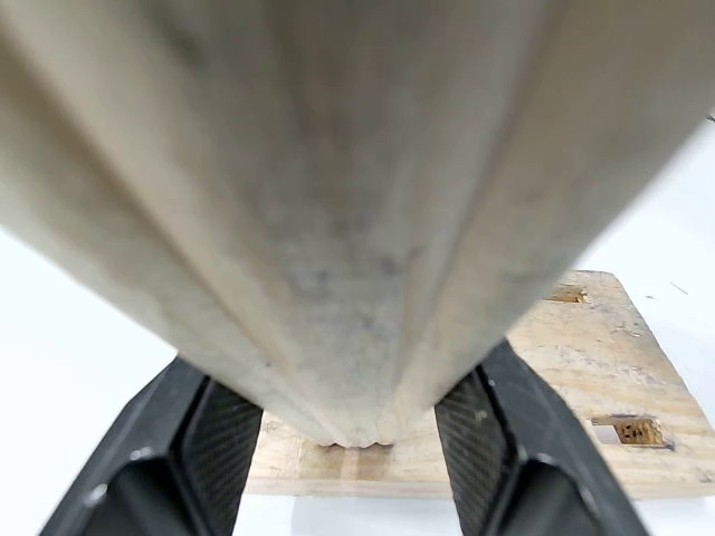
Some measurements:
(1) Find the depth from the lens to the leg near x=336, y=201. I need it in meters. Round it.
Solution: 0.03
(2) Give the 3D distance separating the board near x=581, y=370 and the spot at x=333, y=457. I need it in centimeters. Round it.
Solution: 10
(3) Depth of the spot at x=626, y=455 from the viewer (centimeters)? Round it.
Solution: 11
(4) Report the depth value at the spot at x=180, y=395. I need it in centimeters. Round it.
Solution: 6
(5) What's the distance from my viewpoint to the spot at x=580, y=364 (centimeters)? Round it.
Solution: 13
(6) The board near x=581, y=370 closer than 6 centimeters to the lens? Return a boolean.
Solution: false
